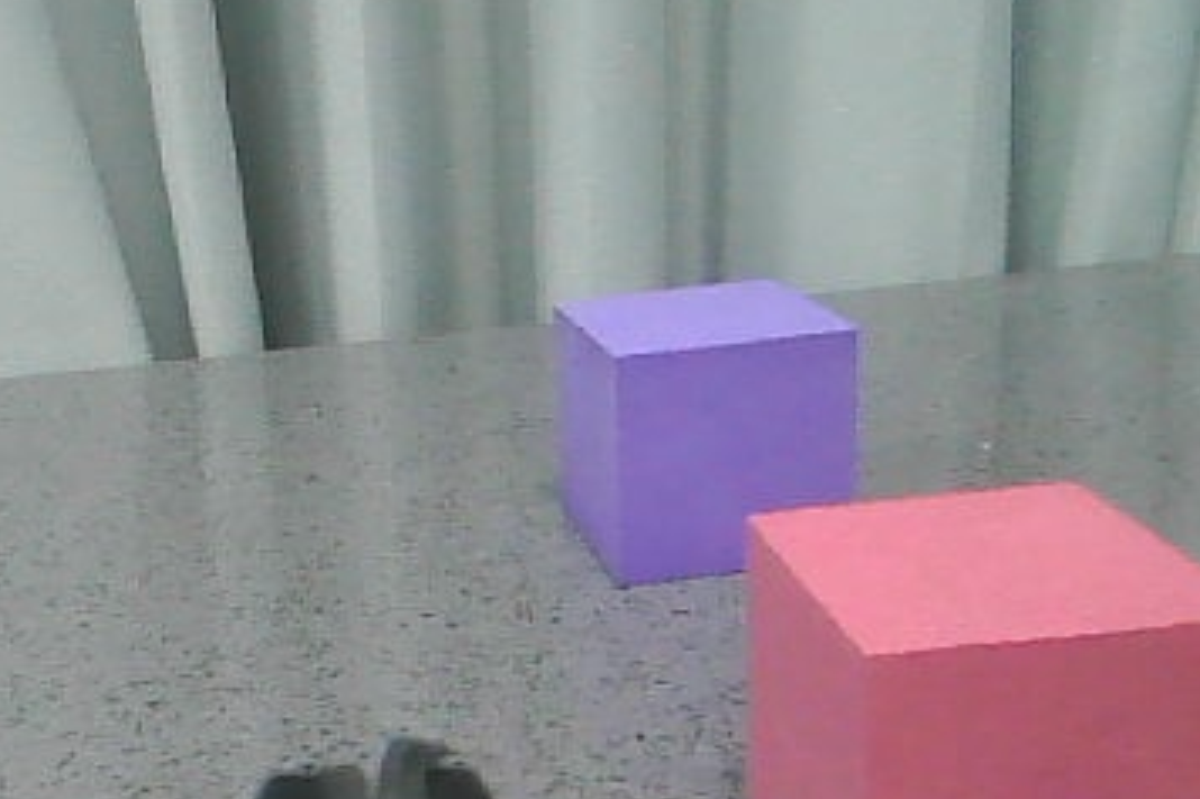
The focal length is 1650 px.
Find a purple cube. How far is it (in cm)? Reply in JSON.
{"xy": [706, 399], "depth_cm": 39.6}
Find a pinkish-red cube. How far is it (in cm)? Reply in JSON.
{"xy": [1006, 686], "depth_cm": 23.8}
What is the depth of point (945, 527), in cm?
27.7
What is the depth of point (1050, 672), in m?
0.24
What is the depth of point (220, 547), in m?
0.46
